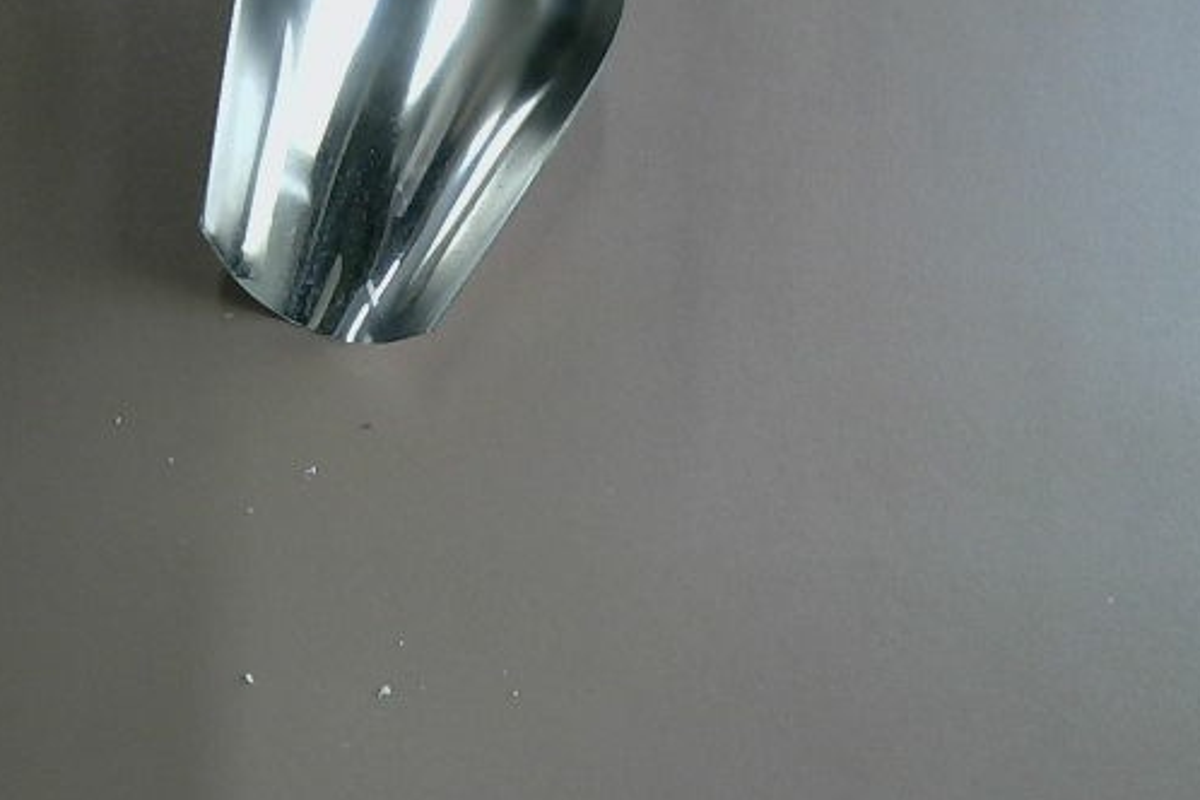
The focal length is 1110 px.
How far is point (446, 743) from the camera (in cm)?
32.6
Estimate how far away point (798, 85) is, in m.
0.328
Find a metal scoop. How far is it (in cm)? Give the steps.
Pixel: (427, 15)
Endpoints: (227, 64), (571, 115)
Apparent size = sqrt((571 - 227)**2 + (115 - 64)**2) = 348 px
Physical size ~ 8.9 cm
Distance from the camera = focal length * physical size / apparent size = 1110 * 8.9 / 348 = 28.4 cm
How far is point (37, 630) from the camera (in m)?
0.318
